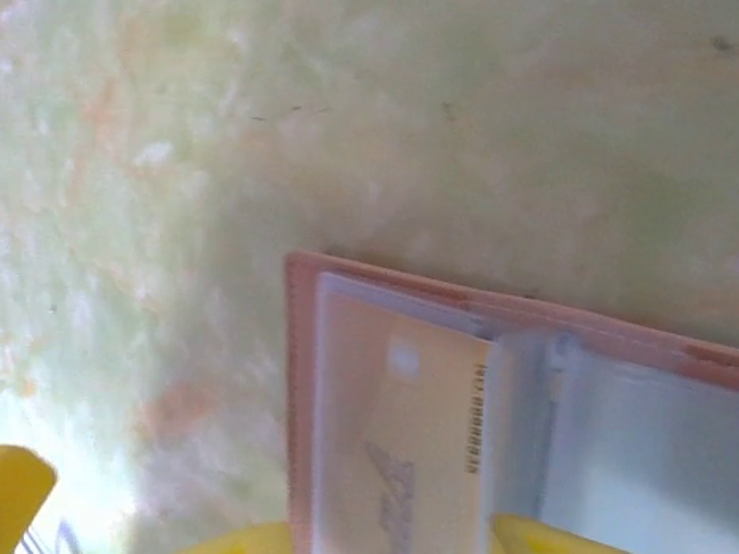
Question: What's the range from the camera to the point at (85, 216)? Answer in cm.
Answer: 27.8 centimetres.

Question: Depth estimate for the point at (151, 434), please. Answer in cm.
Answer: 25.9 centimetres.

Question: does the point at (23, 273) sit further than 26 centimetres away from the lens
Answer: Yes.

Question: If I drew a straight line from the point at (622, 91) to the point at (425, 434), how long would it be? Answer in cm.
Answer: 8.1 centimetres.

